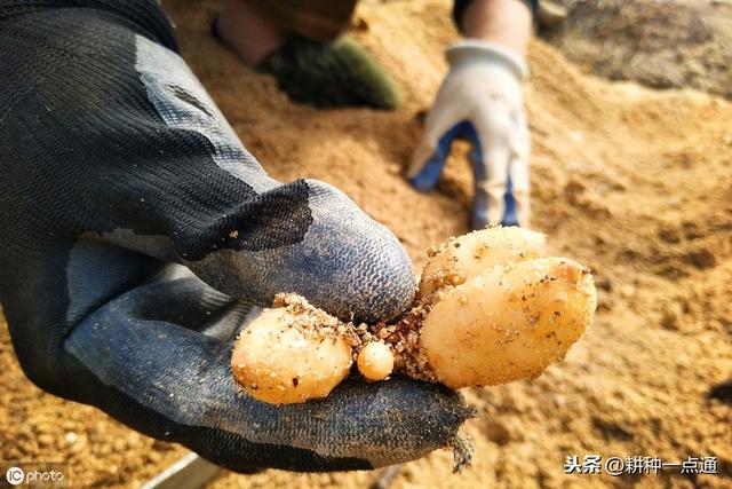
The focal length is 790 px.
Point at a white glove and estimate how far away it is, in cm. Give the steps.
Location: (484, 126)
Endpoints: (472, 39), (488, 222)
Size in the image = sqrt((488 - 472)^2 + (222 - 39)^2) = 184 px
True size ≈ 18.5 cm
Distance from the camera = focal length * true size / size in the image = 790 * 18.5 / 184 = 79.4 cm
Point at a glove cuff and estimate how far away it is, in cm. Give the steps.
Location: (486, 54)
Endpoints: (447, 48), (527, 66)
Size in the image = sqrt((527 - 447)^2 + (66 - 48)^2) = 82 px
True size ≈ 8.7 cm
Distance from the camera = focal length * true size / size in the image = 790 * 8.7 / 82 = 83.8 cm
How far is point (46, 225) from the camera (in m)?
0.486
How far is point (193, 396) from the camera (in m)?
0.455
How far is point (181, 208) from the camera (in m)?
0.461
